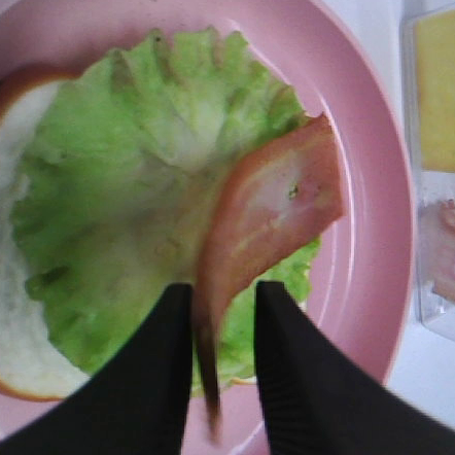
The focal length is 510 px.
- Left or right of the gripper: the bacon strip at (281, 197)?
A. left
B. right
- B
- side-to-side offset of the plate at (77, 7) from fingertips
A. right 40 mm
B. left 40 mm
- B
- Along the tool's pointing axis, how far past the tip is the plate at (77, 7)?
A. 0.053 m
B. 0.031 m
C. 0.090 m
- A
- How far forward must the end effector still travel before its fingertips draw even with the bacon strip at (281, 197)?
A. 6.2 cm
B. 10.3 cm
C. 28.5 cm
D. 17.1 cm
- A
